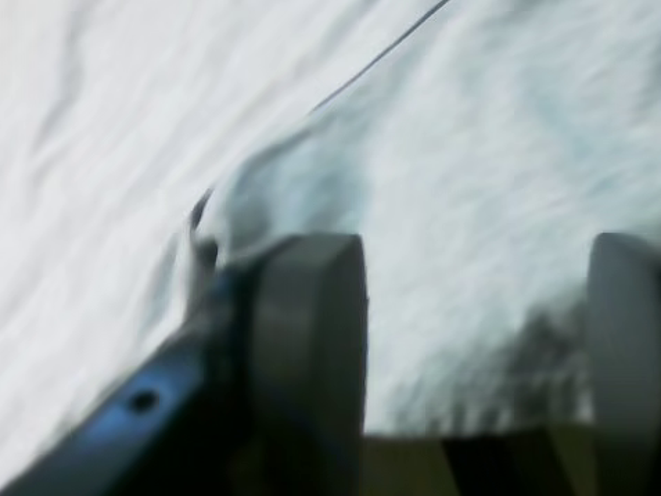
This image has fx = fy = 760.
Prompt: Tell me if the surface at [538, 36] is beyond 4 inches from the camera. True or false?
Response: True.

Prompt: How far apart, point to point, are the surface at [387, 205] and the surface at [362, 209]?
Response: 0.4 inches.

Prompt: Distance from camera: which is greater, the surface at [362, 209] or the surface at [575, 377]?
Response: The surface at [362, 209].

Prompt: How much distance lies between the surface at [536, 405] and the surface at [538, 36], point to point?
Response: 4.9 inches.

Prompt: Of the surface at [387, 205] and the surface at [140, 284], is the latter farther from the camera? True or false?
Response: True.

